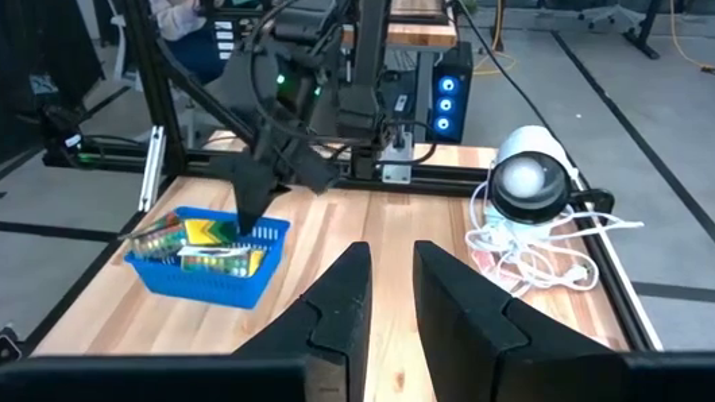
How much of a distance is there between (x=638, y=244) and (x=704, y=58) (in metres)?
3.16

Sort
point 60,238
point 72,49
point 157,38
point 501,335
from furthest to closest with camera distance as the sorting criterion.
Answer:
point 72,49, point 60,238, point 157,38, point 501,335

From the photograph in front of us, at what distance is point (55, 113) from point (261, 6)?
1.34 meters

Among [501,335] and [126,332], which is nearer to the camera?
[501,335]

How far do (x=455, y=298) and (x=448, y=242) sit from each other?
0.66m

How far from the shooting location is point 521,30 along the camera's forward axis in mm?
4954

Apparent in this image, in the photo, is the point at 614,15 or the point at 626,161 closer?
the point at 626,161

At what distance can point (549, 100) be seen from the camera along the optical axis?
133.84 inches

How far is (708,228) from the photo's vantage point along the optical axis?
84.13 inches

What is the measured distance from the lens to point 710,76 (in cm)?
374.1

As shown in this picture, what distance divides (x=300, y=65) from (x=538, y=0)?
17.660ft

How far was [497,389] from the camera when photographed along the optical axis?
0.06m

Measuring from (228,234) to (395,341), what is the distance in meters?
0.25

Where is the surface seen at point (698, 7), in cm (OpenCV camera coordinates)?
(355.4, -201.8, 452.9)

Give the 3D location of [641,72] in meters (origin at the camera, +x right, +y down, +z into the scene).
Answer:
(2.486, -1.127, 3.816)

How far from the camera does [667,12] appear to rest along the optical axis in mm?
4626

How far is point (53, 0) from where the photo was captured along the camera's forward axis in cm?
308.9

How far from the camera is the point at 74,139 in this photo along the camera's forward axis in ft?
2.94

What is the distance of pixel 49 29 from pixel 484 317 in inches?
155.33

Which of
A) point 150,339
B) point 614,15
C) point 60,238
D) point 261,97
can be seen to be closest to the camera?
point 261,97

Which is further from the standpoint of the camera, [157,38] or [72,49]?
[72,49]

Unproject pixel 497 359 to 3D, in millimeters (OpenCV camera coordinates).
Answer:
(19, 22, 62)

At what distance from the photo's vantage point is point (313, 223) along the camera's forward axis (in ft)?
2.50
